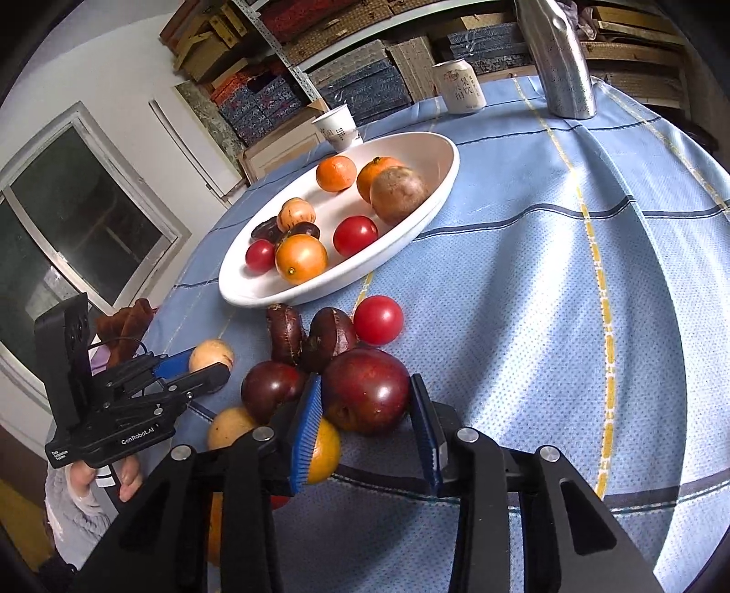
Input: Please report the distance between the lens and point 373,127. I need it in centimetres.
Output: I'd say 47.5 cm.
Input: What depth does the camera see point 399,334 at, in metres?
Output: Looks like 0.156 m.
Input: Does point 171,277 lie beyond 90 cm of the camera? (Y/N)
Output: Y
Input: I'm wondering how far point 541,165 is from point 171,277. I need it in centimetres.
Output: It's about 150.1 cm.
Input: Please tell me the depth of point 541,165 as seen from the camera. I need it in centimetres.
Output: That's 18.1 cm.
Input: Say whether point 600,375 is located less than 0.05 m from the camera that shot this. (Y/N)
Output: N
